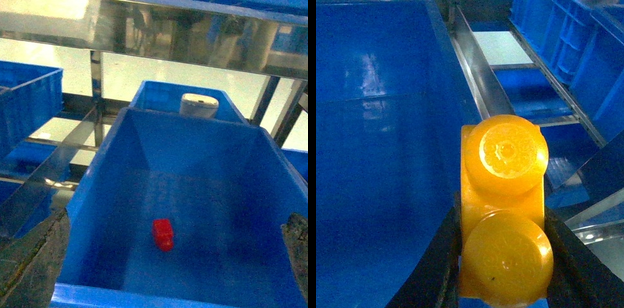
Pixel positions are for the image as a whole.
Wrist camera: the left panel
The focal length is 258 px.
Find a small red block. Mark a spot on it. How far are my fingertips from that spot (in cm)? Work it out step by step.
Where the fingertips would meet: pixel (177, 217), depth ≈ 10.1 cm
Small red block: pixel (162, 234), depth ≈ 47.8 cm
Ahead = object depth - fingertip depth = 47.8 - 10.1 = 37.7 cm
Right of the fingertips ≈ 0.6 cm
Down from the fingertips ≈ 11.8 cm
Total distance = √(ahead² + right² + down²) = √(37.7² + 0.6² + 11.8²) = 39.5 cm
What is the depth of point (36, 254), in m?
0.074
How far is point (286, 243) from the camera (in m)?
0.099
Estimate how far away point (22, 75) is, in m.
1.016
